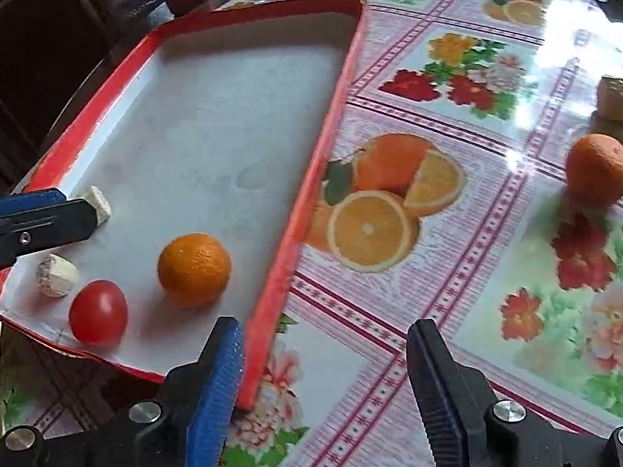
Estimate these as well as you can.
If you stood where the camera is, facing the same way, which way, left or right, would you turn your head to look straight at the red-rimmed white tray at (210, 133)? left
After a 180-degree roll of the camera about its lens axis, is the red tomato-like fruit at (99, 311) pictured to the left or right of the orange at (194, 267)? right
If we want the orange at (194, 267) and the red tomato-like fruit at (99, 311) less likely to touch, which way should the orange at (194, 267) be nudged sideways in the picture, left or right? right
